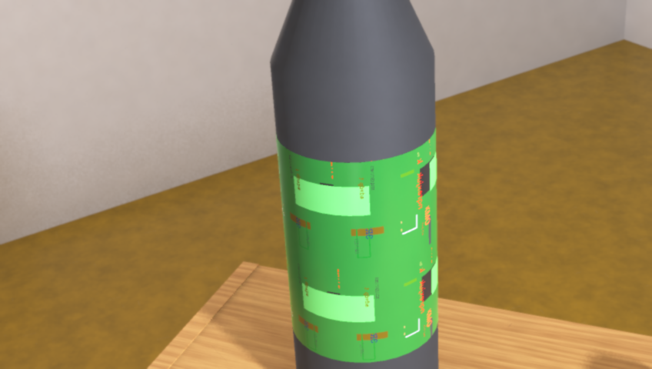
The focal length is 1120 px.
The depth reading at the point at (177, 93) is 3.8 m.
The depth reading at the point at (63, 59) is 3.5 m.
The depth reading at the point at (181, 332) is 0.7 m.
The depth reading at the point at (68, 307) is 3.3 m.
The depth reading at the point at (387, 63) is 0.5 m.
